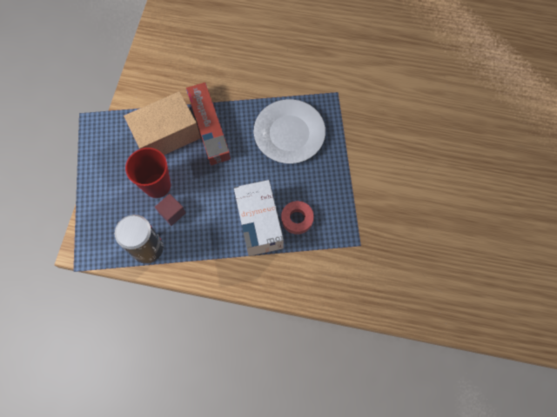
How far away from the viewer does the cup at (x=149, y=171) sit?
a) 43.9 in
b) 95.5 in
Answer:
a
Depth estimate for the can at (x=138, y=239), please.
a) 37.9 in
b) 21.5 in
c) 12.2 in
d) 6.9 in
Answer:
a
Give me the range from the camera to pixel (x=227, y=157).
a) 44.6 in
b) 15.6 in
c) 26.4 in
Answer:
a
How far is it from the box at (x=164, y=124) over to the cup at (x=149, y=171)?
a) 4.1 in
b) 2.0 in
Answer:
a
Compare pixel (x=256, y=123) with pixel (x=42, y=211): which one is closer to the camera?
a) pixel (x=42, y=211)
b) pixel (x=256, y=123)
Answer:
b
